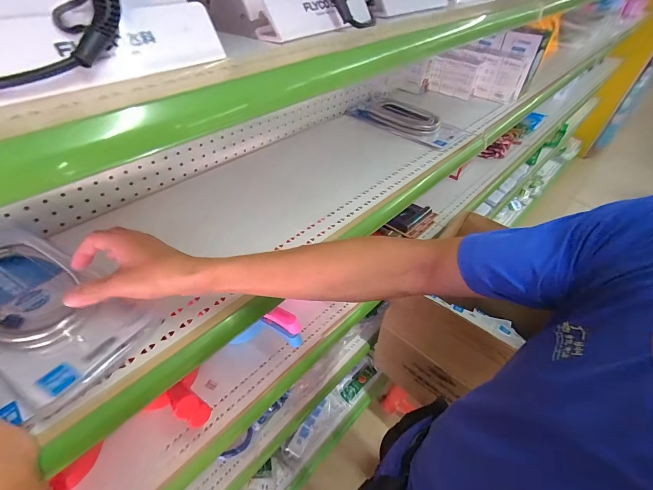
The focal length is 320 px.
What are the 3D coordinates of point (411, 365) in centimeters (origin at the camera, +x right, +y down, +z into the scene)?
(26.2, 37.2, 97.7)

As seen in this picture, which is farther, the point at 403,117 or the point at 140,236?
the point at 403,117

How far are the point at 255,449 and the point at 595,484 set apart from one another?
0.866 m

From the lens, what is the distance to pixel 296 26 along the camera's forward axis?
1.157 feet

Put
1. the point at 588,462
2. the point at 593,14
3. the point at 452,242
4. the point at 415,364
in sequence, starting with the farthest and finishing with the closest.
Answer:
the point at 593,14 → the point at 415,364 → the point at 452,242 → the point at 588,462

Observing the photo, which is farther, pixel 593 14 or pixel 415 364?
pixel 593 14

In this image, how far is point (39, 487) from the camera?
10.52 inches

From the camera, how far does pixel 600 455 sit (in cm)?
19.4

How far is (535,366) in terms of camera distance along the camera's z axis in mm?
282

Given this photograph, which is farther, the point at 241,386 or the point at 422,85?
the point at 422,85

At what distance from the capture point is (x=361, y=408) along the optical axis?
4.402ft

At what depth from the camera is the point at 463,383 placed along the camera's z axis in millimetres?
813

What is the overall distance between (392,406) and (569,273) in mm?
1345

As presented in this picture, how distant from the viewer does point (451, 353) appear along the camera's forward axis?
795mm

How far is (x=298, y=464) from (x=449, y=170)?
112.8 cm

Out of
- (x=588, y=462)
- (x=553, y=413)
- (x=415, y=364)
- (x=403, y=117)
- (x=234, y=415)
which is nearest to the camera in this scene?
(x=588, y=462)

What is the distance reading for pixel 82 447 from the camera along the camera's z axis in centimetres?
32.9

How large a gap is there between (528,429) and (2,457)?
0.432 metres

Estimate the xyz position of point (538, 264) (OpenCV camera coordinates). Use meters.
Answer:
(0.194, 0.018, 0.289)

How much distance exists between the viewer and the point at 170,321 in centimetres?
41.4

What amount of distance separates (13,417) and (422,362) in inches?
34.44

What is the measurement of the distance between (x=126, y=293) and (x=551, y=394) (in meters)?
0.394

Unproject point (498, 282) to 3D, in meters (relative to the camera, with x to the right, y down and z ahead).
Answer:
(0.170, 0.037, 0.313)
